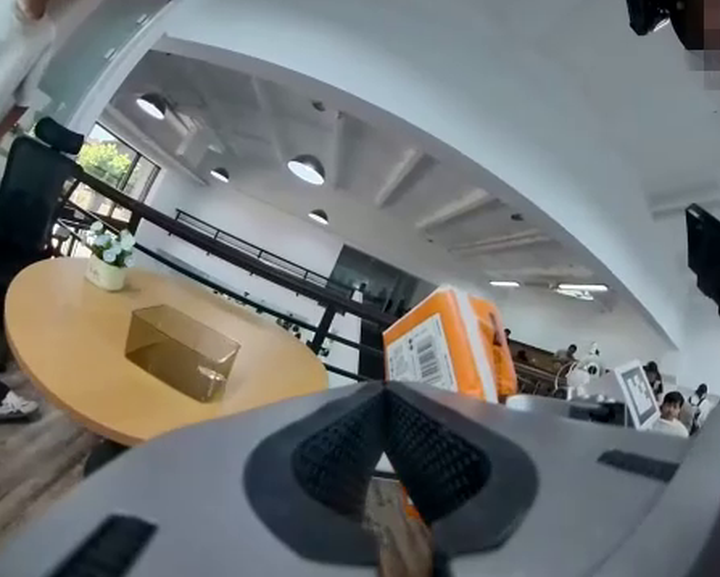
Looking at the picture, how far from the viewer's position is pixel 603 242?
1228 millimetres

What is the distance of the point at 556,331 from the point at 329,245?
5.029m

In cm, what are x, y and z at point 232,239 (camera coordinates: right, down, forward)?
(-257.2, -94.7, 457.4)

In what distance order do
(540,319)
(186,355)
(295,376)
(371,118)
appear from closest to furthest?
(186,355) < (295,376) < (371,118) < (540,319)

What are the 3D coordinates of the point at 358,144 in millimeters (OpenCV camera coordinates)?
(-48, -2082, 3159)

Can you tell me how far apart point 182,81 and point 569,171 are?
4413mm

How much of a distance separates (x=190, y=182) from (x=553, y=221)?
6032mm

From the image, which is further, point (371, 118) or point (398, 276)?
point (398, 276)

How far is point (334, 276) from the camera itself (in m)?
5.114

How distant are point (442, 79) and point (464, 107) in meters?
0.206

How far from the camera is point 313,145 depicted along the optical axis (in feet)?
11.332

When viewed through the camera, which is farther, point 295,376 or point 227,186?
point 227,186

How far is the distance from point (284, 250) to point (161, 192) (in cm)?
260.7

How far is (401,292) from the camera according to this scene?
5356 mm

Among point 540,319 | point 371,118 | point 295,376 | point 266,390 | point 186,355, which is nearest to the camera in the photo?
point 186,355

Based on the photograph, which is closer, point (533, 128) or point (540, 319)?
point (533, 128)

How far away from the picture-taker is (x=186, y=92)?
7.921 feet

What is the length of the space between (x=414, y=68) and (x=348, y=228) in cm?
395.0

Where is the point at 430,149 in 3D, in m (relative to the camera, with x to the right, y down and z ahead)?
(0.362, -0.721, 1.103)

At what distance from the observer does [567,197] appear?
3.795 ft

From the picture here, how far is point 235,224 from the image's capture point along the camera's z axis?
460.9 cm

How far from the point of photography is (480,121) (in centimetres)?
104.9

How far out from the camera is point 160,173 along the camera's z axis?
336.0cm
